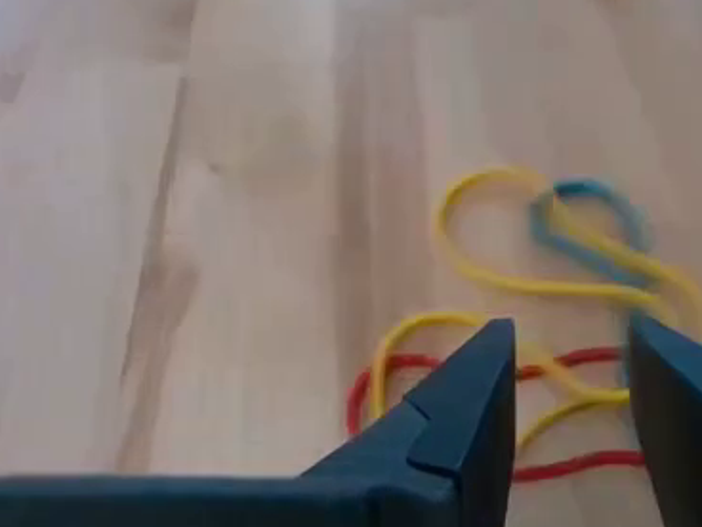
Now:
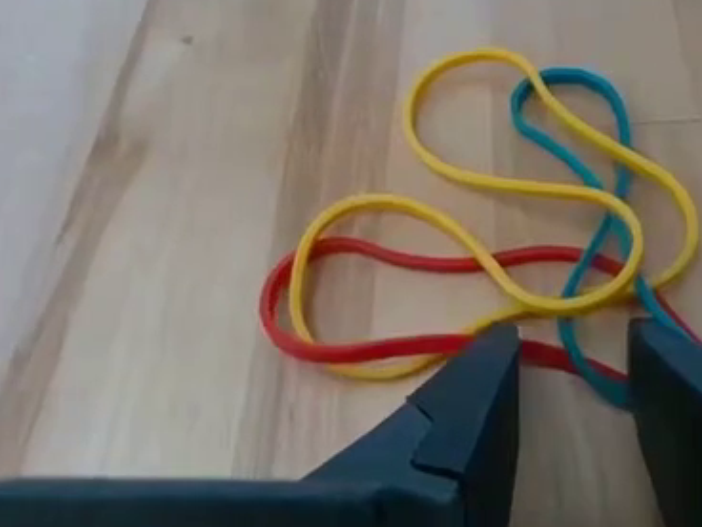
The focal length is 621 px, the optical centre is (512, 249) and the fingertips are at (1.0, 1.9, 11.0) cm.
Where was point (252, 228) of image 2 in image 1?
[316, 341]
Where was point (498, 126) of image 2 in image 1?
[521, 238]
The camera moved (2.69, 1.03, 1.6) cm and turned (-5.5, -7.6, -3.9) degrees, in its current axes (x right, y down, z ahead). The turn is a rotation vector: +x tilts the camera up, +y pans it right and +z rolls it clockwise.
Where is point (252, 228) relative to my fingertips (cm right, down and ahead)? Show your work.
Match in image 1: (316, 341)
Lens distortion: small
With the camera's turn undone = (316, 341) rotated by (5.5, 7.6, 3.9) degrees = (401, 269)
Shift in x = 401 - 252 = 149 px
Pixels from centre = 401 - 512 = -111 px
Depth = (focal length * move right - pixels from centre * move ahead) / shift = (621 * 2.69 - (-111) * 1.6) / 149 = (1670.49 - (-177.6)) / 149 = 1848.09 / 149 = 12.4 cm
Right of the camera = (x - centre x) * depth / focal length = (252 - 512) * 12.4 / 621 = -5.2 cm
Down from the camera = (y - centre y) * depth / focal length = (228 - 249) * 12.4 / 621 = -0.4 cm
Offset = (right, down, depth) - fingertips = (-5.2, -0.4, 12.4) - (1.0, 1.9, 11.0) = (-6.2, -2.3, 1.4) cm
Would the fingertips close on that exact spot? no
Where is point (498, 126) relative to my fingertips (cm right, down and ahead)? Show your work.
Match in image 1: (521, 238)
Lens distortion: small
With the camera's turn undone = (521, 238) rotated by (5.5, 7.6, 3.9) degrees = (607, 181)
Shift in x = 607 - 498 = 109 px
Pixels from centre = 607 - 512 = 95 px
Depth = (focal length * move right - pixels from centre * move ahead) / shift = (621 * 2.69 - 95 * 1.6) / 109 = (1670.49 - 152) / 109 = 1518.49 / 109 = 13.9 cm
Right of the camera = (x - centre x) * depth / focal length = (498 - 512) * 13.9 / 621 = -0.3 cm
Down from the camera = (y - centre y) * depth / focal length = (126 - 249) * 13.9 / 621 = -2.8 cm
Offset = (right, down, depth) - fingertips = (-0.3, -2.8, 13.9) - (1.0, 1.9, 11.0) = (-1.3, -4.7, 2.9) cm
Would the fingertips close on that exact spot? no
